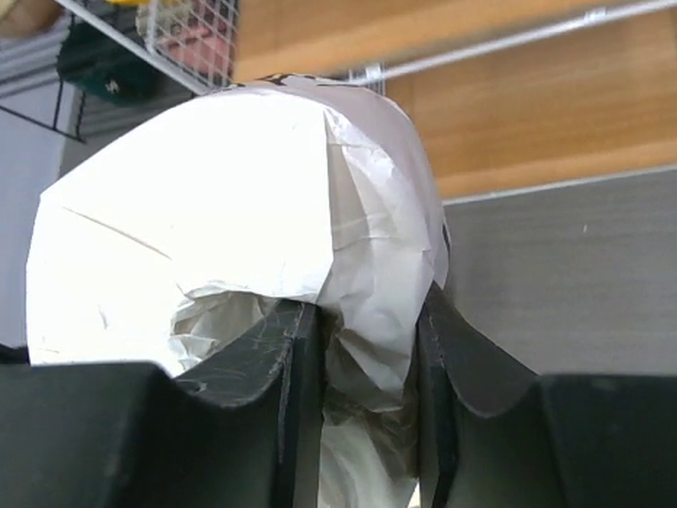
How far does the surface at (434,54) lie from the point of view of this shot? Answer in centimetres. 30 cm
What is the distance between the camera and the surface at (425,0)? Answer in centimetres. 30 cm
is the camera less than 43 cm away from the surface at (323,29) yep
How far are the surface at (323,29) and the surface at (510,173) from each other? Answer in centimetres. 25 cm
